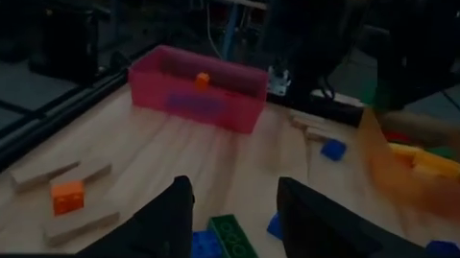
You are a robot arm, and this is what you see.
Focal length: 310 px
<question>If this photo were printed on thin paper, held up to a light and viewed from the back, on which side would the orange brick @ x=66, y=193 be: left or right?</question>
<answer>Right</answer>
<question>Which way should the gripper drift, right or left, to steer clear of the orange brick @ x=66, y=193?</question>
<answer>Right</answer>
